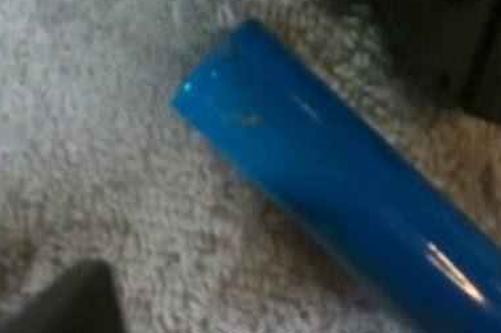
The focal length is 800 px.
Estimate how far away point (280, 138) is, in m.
0.111
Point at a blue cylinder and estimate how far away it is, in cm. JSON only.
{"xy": [263, 109], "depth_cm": 11.1}
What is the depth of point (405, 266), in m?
0.113
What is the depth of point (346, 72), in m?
0.115
